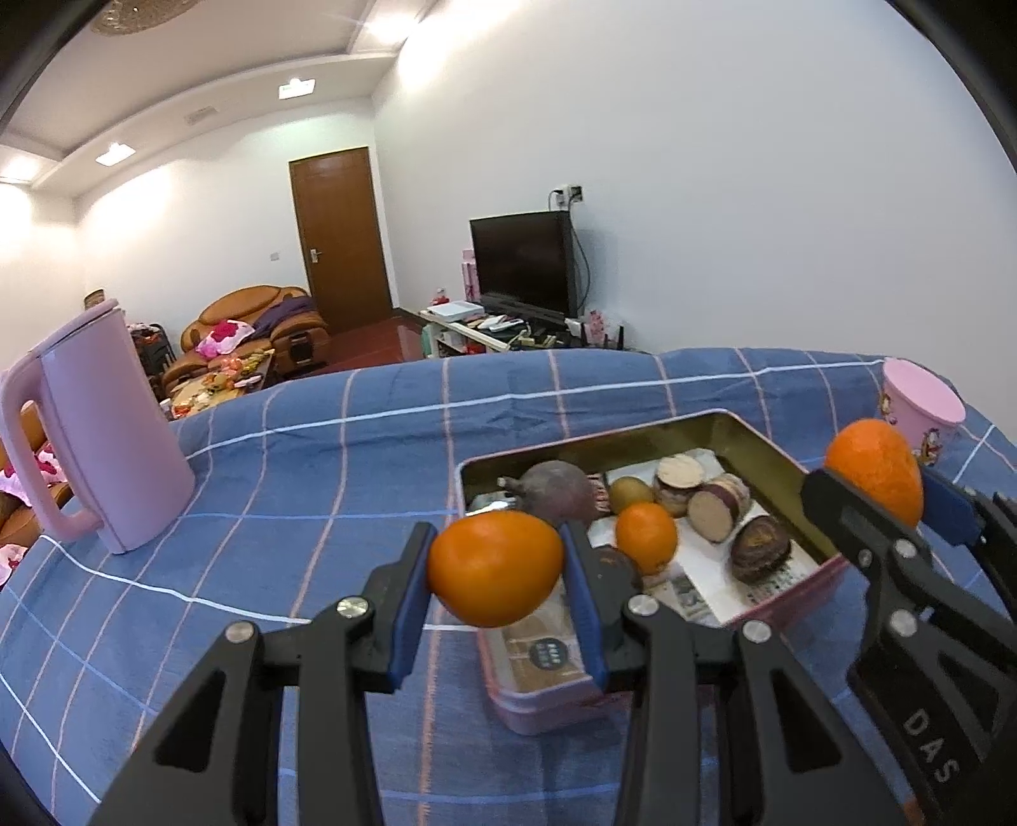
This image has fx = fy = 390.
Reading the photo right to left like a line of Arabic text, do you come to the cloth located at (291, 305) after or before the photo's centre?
after
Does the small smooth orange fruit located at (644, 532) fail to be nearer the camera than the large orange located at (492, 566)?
yes
